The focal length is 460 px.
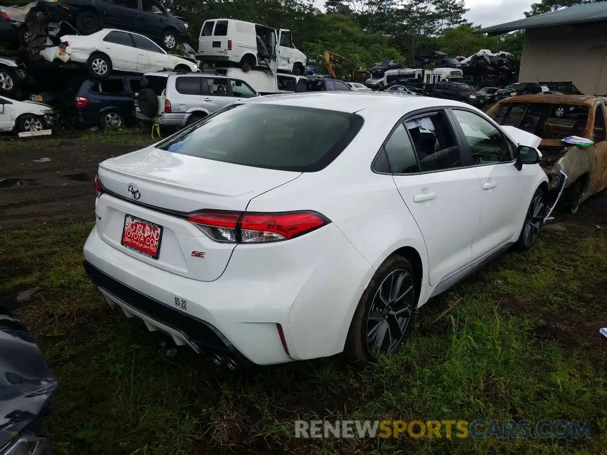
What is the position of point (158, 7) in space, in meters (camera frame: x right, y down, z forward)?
(-4.98, -7.56, 15.70)

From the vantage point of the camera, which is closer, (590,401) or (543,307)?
(590,401)

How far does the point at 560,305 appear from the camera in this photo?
3.61 meters

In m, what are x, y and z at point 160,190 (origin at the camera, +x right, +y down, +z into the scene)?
(-0.70, -0.18, 2.23)

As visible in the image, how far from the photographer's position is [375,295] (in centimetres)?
250

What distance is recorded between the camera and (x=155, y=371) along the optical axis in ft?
8.73

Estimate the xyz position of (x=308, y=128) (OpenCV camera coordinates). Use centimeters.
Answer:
(3, -61, 280)

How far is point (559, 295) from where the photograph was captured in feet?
12.4

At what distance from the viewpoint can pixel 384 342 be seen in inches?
109

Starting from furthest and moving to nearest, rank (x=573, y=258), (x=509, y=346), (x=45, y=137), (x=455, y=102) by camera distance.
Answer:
(x=45, y=137), (x=573, y=258), (x=455, y=102), (x=509, y=346)

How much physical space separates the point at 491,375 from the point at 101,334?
249cm

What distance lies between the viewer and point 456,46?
55.9m

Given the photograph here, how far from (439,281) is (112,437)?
2133 millimetres

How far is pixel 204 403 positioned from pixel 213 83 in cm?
1125

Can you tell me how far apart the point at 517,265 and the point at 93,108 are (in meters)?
11.5

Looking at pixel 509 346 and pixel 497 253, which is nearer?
pixel 509 346

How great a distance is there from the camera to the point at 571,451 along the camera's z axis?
2230 millimetres

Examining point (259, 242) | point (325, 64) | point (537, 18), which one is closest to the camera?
point (259, 242)

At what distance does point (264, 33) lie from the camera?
17766mm

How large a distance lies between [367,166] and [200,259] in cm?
106

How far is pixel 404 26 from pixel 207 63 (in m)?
49.9

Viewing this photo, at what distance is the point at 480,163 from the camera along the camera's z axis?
353 centimetres

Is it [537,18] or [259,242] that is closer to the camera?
[259,242]
